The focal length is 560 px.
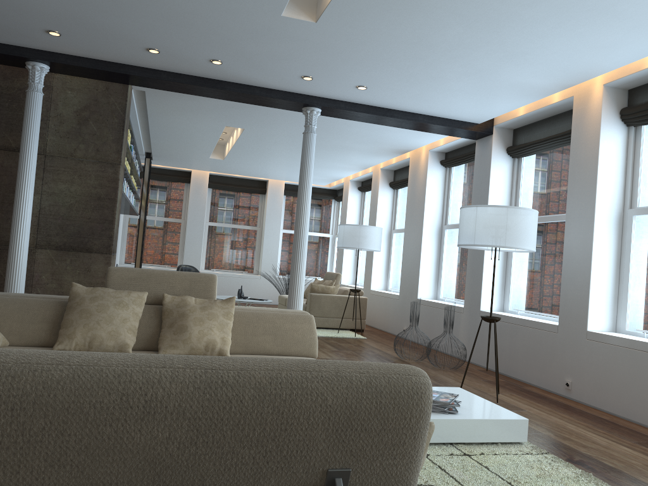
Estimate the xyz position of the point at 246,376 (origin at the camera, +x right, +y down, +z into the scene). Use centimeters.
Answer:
(-11, 18, 77)

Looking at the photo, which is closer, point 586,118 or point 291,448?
point 291,448

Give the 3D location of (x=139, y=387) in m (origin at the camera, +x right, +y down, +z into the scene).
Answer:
(-0.24, 0.19, 0.72)

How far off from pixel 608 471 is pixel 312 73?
4253mm

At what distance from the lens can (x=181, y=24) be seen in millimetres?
4721

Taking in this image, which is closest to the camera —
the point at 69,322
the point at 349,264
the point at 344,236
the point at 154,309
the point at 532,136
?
the point at 69,322

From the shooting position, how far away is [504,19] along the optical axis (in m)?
4.13

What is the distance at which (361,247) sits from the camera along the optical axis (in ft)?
27.9

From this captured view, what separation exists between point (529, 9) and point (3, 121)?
524 centimetres

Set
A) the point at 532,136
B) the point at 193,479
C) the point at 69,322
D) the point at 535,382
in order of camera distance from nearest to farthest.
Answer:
the point at 193,479
the point at 69,322
the point at 535,382
the point at 532,136

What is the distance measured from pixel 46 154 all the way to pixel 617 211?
586cm

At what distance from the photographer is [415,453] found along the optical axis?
843 millimetres

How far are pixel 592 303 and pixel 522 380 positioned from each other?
1304 millimetres

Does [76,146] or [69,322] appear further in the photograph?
[76,146]

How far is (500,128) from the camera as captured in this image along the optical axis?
7.10 metres

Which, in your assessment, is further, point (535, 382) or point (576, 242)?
point (535, 382)

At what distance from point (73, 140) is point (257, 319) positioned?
11.2 ft

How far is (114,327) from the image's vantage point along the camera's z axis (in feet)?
12.2

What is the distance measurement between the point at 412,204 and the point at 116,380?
8.68m

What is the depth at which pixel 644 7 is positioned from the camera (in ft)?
12.5

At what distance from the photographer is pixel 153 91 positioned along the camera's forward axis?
6.79m

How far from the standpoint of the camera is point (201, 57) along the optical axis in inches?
215

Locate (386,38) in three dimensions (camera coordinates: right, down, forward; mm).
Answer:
(518, -1697, 4666)
